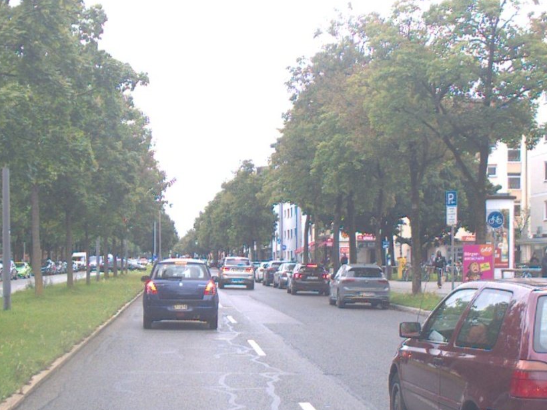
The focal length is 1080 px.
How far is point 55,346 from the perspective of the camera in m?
15.7

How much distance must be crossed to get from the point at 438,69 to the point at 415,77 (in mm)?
866

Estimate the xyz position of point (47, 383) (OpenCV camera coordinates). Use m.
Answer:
(-2.73, 2.05, 12.79)

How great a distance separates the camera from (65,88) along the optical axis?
61.3ft

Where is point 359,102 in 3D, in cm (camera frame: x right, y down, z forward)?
(282, -324, 3627)

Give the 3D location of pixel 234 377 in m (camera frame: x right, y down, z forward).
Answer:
(-0.51, 2.13, 13.93)

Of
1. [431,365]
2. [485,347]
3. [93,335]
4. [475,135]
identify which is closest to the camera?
[485,347]

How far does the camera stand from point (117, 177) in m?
39.9

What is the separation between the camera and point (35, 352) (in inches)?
562

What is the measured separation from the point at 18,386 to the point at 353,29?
142 ft

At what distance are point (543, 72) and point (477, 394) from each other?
75.4 feet

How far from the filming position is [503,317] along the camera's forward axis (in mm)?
7267

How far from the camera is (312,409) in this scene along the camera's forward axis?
10.9 metres

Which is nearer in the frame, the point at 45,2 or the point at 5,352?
the point at 5,352

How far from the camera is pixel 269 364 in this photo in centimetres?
1567

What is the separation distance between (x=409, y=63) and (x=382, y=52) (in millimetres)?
789

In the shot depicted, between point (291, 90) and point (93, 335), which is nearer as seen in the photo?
point (93, 335)

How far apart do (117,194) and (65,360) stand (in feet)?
85.4

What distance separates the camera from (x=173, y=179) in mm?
59999

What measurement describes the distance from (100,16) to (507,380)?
15415 mm

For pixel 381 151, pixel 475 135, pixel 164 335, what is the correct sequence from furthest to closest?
1. pixel 381 151
2. pixel 475 135
3. pixel 164 335

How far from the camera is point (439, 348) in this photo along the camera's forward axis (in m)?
8.47

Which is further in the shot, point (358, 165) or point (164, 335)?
point (358, 165)
